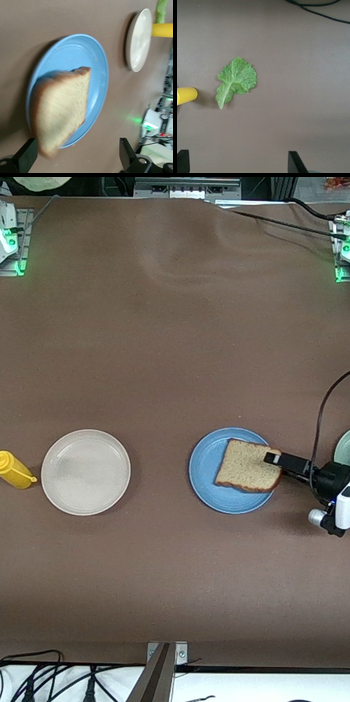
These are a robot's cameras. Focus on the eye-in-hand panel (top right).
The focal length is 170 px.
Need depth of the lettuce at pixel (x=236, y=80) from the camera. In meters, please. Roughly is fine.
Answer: 0.54 m.
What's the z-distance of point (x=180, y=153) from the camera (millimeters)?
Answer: 132 mm.
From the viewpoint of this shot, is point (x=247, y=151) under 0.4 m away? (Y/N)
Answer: N.
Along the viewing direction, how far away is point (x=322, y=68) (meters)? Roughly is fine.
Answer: 0.57 m.
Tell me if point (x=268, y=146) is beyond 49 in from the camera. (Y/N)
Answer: N.
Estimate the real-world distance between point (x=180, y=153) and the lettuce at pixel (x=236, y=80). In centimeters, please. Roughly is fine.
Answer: 41 cm.
